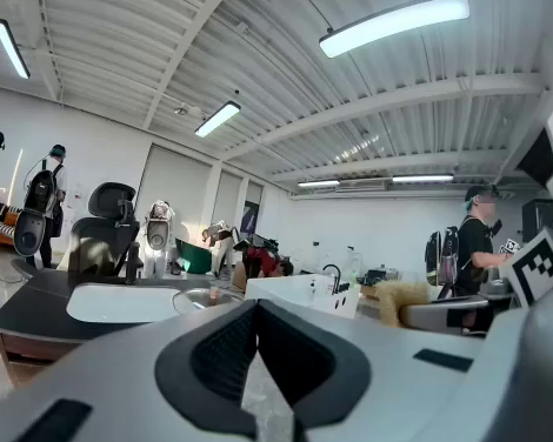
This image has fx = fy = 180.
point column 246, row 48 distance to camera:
1.41 metres
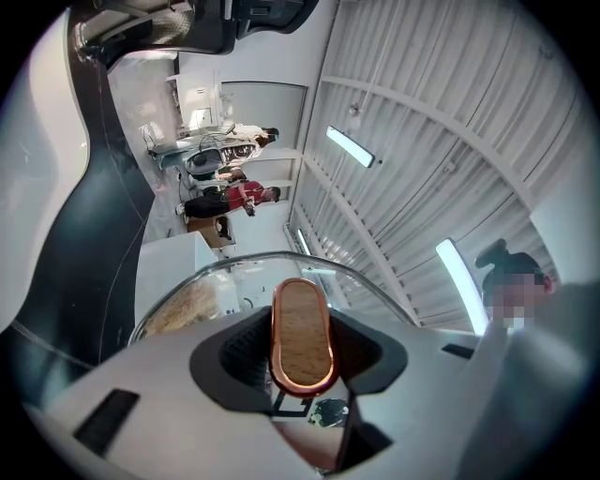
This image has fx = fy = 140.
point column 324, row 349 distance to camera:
0.07 metres
